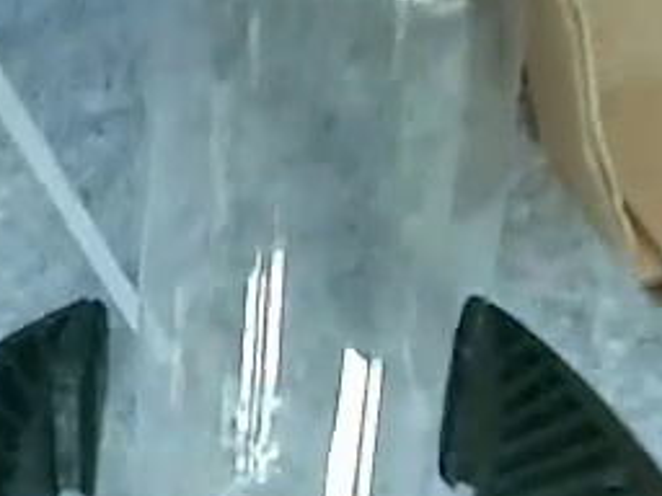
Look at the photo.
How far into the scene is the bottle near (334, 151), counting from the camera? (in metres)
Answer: 0.158 metres.
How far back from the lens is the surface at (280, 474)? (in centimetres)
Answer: 17.7 centimetres.
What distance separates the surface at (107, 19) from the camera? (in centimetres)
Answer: 14.8 centimetres.
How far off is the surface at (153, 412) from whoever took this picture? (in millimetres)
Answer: 171 millimetres.
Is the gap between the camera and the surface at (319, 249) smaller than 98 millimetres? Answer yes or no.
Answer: No.
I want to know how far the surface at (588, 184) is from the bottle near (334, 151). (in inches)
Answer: 1.6 inches.
